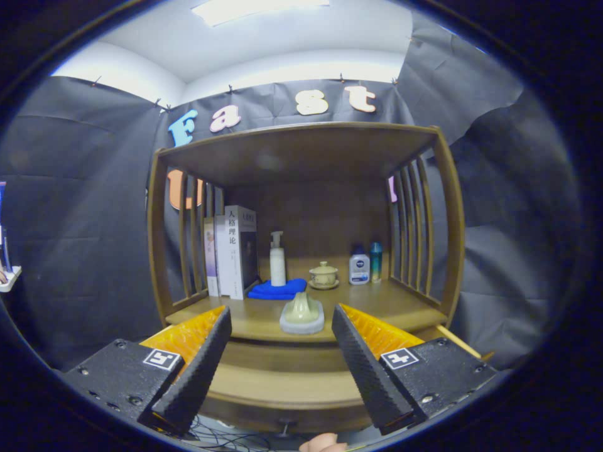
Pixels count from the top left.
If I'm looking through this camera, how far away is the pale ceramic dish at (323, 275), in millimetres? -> 527 mm.
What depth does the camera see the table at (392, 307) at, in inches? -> 14.1 in.
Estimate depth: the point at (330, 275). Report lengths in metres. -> 0.529 m.
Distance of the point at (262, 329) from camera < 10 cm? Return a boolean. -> False
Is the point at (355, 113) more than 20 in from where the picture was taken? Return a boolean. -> True
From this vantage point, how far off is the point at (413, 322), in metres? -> 0.272 m.
